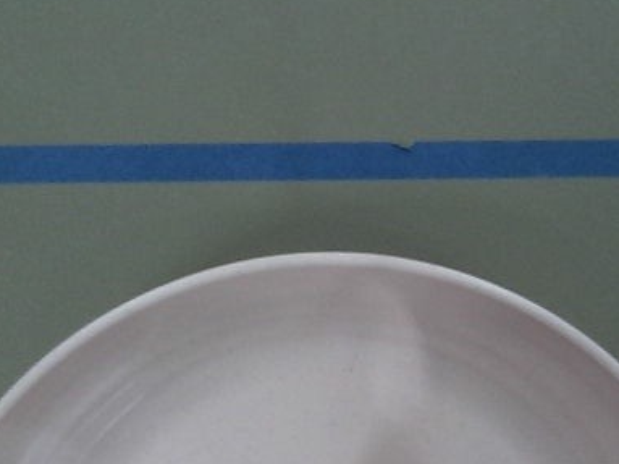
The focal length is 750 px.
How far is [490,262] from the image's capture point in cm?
19.8

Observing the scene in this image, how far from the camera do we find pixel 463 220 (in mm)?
199

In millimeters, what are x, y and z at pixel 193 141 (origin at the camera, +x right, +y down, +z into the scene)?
(-31, -24, 203)

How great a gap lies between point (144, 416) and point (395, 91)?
106mm

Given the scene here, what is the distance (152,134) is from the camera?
0.666ft

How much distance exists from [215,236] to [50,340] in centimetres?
5.2

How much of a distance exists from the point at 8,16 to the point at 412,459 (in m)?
0.157

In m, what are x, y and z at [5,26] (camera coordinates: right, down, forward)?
(-0.080, -0.054, 0.205)

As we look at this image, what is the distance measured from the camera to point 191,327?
18.2 centimetres

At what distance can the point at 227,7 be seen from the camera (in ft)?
0.667

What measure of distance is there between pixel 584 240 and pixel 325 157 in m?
0.073

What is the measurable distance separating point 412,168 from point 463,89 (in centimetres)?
2.5

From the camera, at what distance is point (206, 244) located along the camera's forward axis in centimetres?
20.2

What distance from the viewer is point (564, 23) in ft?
0.654

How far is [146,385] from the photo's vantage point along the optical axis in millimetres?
188

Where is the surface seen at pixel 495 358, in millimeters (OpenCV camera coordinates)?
(46, 31, 183)

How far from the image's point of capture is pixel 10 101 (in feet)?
0.672

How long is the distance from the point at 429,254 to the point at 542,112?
48mm
